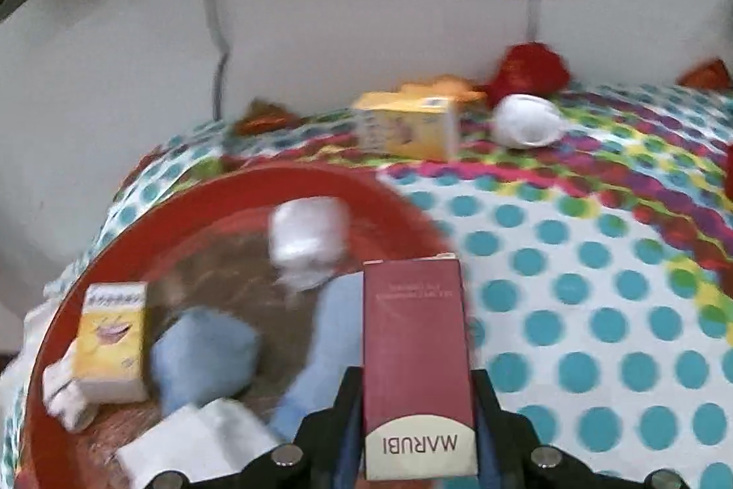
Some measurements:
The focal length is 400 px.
comparing the yellow box at column 410, row 127 and the dark red MARUBI box at column 416, row 363, the one that's actually smaller is the dark red MARUBI box.
Sliding the white rolled sock over to the dark red MARUBI box at column 416, row 363 would move it in the image in this vertical direction: down.
Camera depth of the white rolled sock relative to the dark red MARUBI box at column 416, row 363: farther.
The red pouch, compared to the dark red MARUBI box at column 416, row 363, appears on the right side in the image.
In image terms, the vertical direction the dark red MARUBI box at column 416, row 363 must move to reach the red pouch is up.
In this picture, the white rolled sock is positioned, with respect to the yellow box at column 410, row 127, to the right.
Toward the yellow box at column 410, row 127, the dark red MARUBI box at column 416, row 363 must move in the image in this vertical direction: up.
